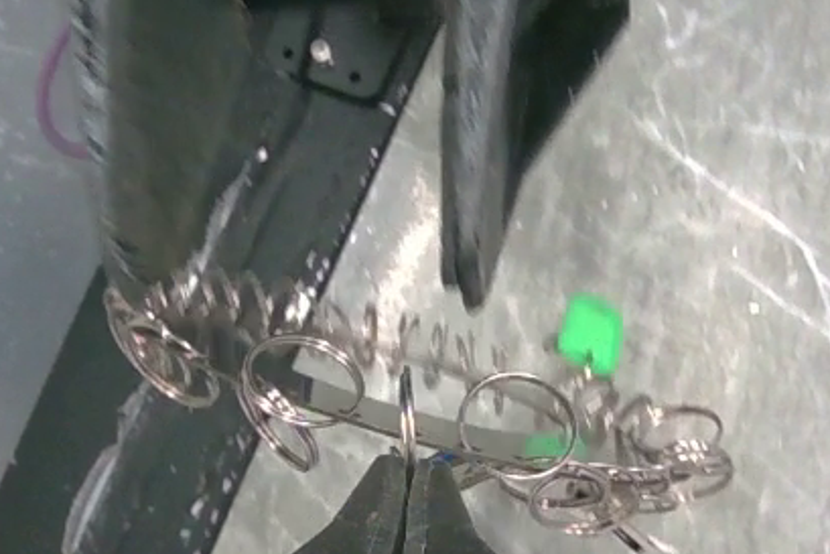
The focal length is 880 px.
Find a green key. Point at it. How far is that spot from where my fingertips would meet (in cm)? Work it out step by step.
Where the fingertips would meet: pixel (409, 480), depth ~ 14.9 cm
Green key: pixel (591, 327), depth ~ 43.8 cm
Ahead = object depth - fingertip depth = 43.8 - 14.9 = 28.9 cm
Right of the fingertips ~ 7.9 cm
Down from the fingertips ~ -3.9 cm
Total distance = sqrt(ahead**2 + right**2 + down**2) = sqrt(28.9**2 + 7.9**2 + (-3.9)**2) = 30.2 cm
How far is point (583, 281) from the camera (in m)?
0.444
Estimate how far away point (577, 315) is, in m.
0.440
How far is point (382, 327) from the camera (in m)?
0.450
